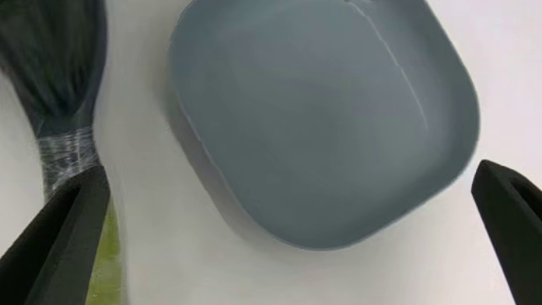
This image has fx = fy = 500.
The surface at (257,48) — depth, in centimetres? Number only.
25.7
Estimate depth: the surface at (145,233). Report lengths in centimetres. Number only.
22.6
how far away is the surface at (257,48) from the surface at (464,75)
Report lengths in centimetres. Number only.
10.5
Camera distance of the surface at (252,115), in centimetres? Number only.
24.7
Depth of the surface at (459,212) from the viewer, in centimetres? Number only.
26.9
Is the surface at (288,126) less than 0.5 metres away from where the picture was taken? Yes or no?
yes
